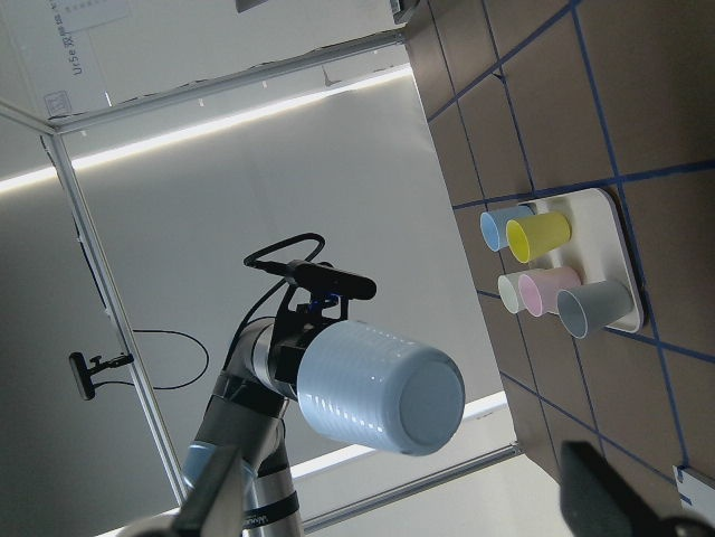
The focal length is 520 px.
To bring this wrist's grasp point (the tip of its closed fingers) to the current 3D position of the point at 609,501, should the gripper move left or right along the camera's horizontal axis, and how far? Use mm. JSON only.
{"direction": "right", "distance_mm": 44}

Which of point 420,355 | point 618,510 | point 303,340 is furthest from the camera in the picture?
point 303,340

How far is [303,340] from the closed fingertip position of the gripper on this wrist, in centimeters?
33.3

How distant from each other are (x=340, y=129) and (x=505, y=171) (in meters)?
1.530

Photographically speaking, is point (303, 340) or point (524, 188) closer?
point (303, 340)

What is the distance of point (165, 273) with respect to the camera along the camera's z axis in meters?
2.428

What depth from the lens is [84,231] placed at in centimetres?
129.0

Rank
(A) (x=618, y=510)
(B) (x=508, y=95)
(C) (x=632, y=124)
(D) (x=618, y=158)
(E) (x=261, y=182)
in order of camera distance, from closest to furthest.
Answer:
(A) (x=618, y=510), (C) (x=632, y=124), (D) (x=618, y=158), (B) (x=508, y=95), (E) (x=261, y=182)

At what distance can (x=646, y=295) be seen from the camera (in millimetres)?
726

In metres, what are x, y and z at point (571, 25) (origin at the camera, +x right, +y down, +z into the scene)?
(0.286, -0.329, 0.701)

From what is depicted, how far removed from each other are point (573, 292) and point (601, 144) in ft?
0.693

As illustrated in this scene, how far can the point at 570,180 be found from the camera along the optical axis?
81.9 cm

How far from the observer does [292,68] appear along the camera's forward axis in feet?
4.601

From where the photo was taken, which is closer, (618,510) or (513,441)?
(618,510)

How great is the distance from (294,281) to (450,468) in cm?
116.0

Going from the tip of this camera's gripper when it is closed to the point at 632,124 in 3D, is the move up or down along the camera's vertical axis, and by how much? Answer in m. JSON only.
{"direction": "up", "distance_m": 0.237}

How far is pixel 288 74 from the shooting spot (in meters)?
1.445

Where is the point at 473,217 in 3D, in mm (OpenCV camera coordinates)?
(280, -126, 1286)

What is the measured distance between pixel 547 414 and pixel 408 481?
0.483 meters

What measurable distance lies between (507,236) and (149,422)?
104.1cm

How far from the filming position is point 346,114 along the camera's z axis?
2438mm

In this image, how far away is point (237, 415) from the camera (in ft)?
1.816

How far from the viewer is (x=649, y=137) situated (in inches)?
24.59

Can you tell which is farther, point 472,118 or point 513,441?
point 513,441

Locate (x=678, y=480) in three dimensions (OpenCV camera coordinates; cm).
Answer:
(47.6, 31.6, 77.1)

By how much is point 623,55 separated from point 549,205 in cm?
31.5

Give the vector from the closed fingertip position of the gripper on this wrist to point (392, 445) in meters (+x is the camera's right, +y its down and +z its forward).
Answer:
(0.011, 0.065, 0.201)
